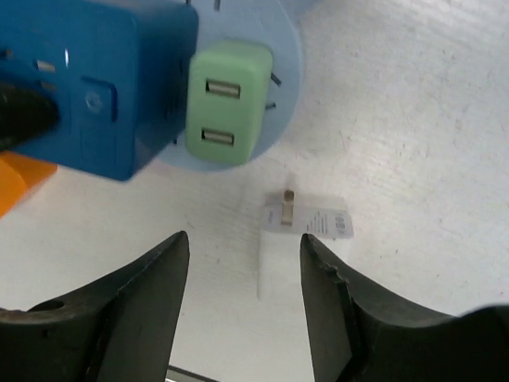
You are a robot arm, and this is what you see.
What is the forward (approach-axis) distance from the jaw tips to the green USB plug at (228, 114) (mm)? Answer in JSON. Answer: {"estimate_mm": 25}
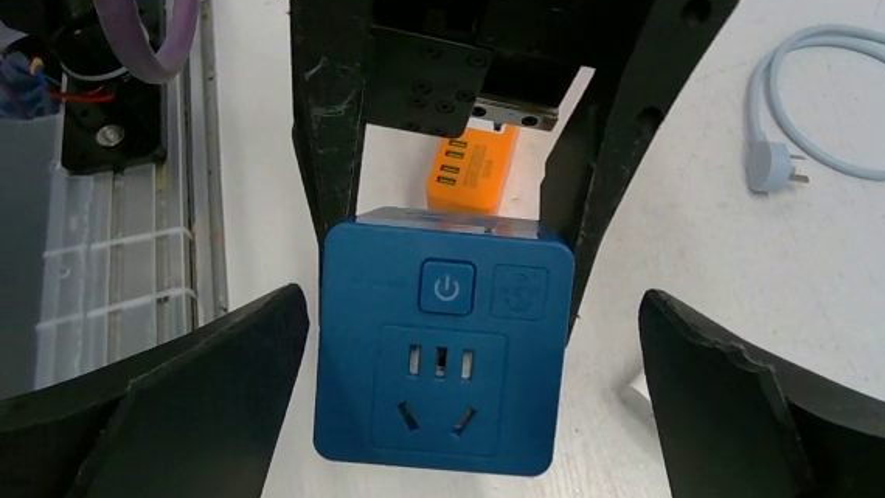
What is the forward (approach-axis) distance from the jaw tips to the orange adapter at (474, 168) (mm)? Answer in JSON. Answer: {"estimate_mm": 215}
